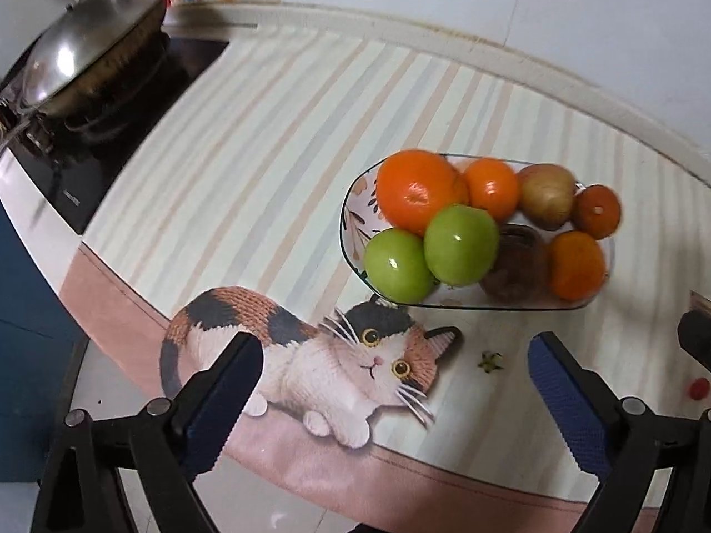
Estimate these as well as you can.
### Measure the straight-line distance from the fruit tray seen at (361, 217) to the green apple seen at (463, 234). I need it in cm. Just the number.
12.4

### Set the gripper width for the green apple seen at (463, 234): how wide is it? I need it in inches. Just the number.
2.1

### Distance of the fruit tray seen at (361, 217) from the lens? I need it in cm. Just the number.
32.5

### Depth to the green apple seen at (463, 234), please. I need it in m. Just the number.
0.230

